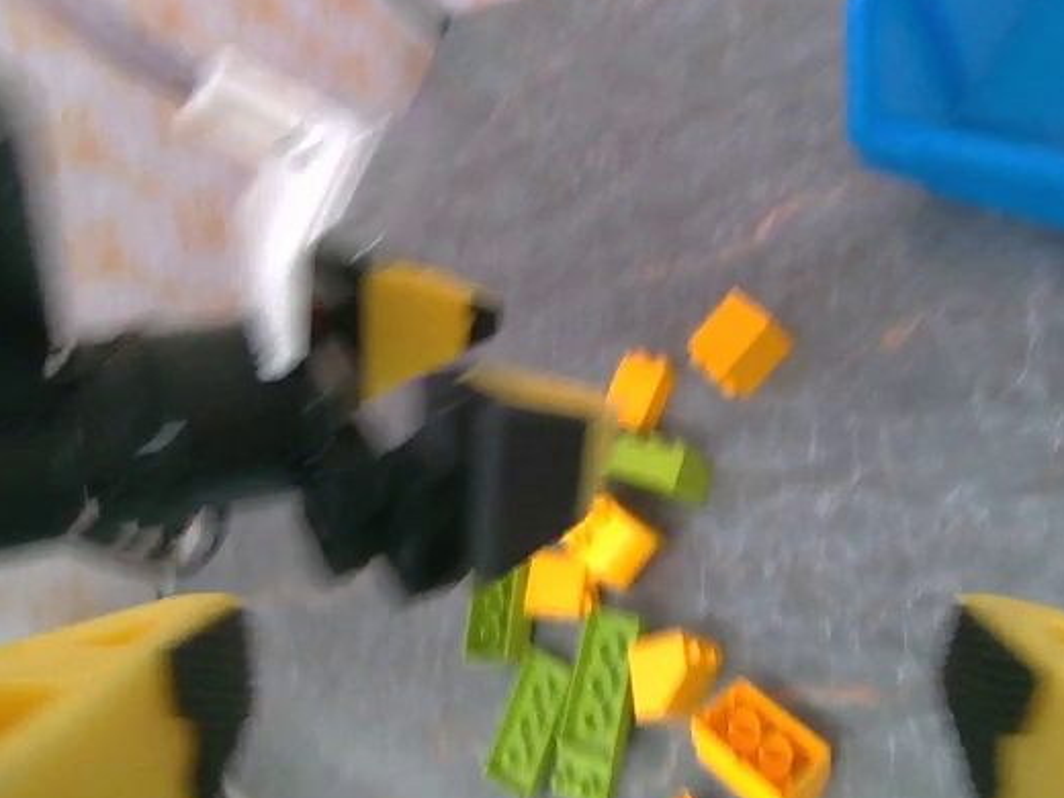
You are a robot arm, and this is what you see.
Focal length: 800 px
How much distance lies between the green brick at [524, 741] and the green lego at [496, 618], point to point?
~6.4 cm
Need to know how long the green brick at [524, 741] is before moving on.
~6.6 cm
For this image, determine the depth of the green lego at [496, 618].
~43.7 cm
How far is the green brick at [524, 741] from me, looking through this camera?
~40.1 cm
